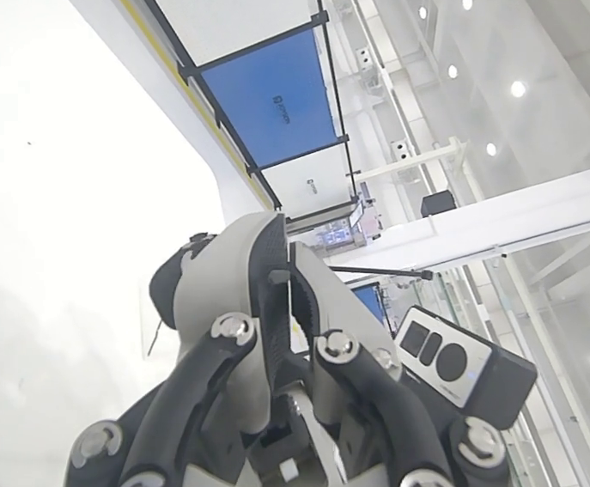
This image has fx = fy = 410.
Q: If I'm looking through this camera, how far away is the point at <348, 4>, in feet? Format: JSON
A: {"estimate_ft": 16.4}
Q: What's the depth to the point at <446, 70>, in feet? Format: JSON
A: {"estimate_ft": 16.1}
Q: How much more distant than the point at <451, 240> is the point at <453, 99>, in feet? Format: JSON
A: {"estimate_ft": 5.8}
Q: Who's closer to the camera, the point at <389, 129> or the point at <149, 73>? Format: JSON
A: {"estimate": "point at <149, 73>"}
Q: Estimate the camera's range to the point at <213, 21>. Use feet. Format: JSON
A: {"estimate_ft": 7.3}
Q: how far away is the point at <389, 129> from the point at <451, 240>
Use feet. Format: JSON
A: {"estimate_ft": 7.4}
